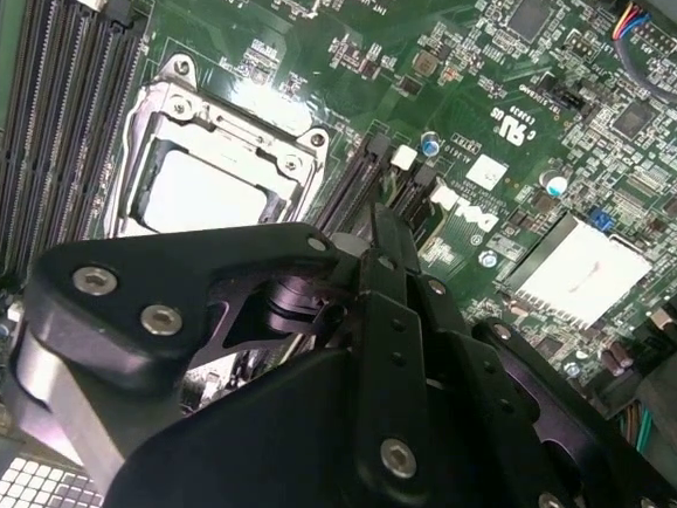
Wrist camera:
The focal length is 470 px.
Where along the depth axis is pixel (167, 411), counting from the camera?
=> Pixel (167, 411) lies at roughly 7.1 centimetres from the camera.
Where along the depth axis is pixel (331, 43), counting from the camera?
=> Pixel (331, 43) lies at roughly 16.5 centimetres from the camera.
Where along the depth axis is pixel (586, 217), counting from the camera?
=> Pixel (586, 217) lies at roughly 19.6 centimetres from the camera.
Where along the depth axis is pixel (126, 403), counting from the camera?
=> Pixel (126, 403) lies at roughly 7.0 centimetres from the camera.
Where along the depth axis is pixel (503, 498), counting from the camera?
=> Pixel (503, 498) lies at roughly 6.7 centimetres from the camera.
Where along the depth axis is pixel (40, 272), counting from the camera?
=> Pixel (40, 272) lies at roughly 7.1 centimetres from the camera.
